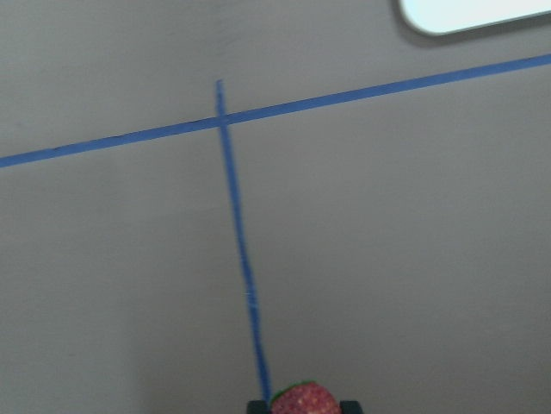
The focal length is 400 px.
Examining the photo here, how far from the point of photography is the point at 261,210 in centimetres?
38.9

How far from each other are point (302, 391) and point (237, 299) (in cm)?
23.2

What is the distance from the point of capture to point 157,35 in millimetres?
393

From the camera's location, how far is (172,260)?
38.8 centimetres

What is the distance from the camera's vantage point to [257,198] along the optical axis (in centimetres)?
39.0

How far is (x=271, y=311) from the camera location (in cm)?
38.7

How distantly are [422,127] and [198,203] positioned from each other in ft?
0.76

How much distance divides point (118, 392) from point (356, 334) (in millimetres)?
236

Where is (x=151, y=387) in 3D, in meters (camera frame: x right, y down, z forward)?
(-0.119, 0.171, 0.384)

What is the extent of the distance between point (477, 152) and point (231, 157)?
0.791 ft

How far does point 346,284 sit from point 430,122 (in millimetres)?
178

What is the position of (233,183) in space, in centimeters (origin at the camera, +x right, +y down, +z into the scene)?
(-4.1, -2.5, 39.0)

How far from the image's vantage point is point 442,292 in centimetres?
38.9

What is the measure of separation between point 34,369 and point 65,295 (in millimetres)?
77

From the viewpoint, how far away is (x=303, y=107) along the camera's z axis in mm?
392

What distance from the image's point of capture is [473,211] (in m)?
0.39

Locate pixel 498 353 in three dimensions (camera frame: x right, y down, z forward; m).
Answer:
(0.216, 0.139, 0.387)

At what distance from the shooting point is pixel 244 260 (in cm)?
38.8
